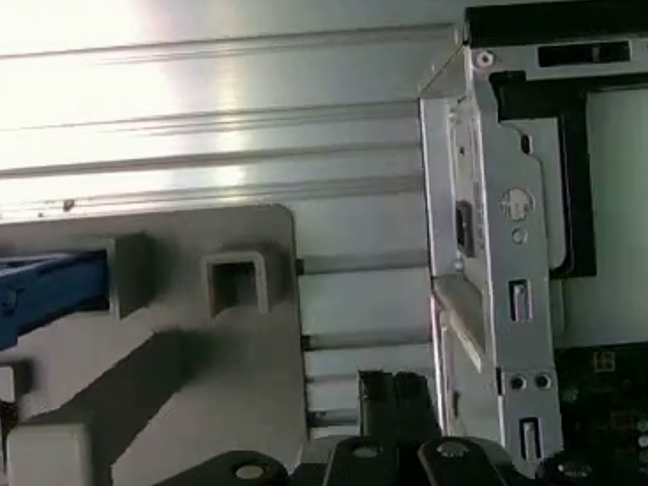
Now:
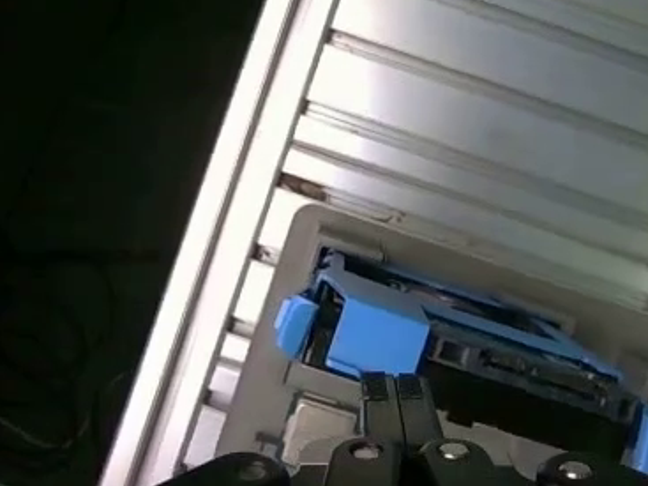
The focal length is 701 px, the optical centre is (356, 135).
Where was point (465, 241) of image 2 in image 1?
[54, 207]
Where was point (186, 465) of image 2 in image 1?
out of view
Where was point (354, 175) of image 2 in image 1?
out of view
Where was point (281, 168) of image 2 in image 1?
out of view
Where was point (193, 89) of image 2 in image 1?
hidden
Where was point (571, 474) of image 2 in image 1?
on the gripper
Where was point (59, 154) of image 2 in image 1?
out of view
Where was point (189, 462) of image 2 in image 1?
out of view
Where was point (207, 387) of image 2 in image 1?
out of view
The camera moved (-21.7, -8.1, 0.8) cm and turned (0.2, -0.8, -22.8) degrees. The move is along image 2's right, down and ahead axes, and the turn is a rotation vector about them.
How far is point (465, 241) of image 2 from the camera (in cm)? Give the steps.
Match in image 1: (54, 207)
Lens distortion: small
With the camera's turn undone = (54, 207) rotated by (-0.2, 0.8, 22.8) degrees = (61, 89)
Parallax in x = 61 - 465 = -404 px
Pixels from centre = 61 - 356 = -295 px
Depth = (focal length × move right - pixels from centre × move ahead) / parallax = (701 × (-21.7) - (-295) × 0.8) / (-404) = (-15211.7 - (-236)) / (-404) = -14975.7 / (-404) = 37.1 cm
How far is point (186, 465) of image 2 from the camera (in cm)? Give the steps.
Match in image 1: out of view, so can't triangulate
Estimated depth ≈ 36.0 cm
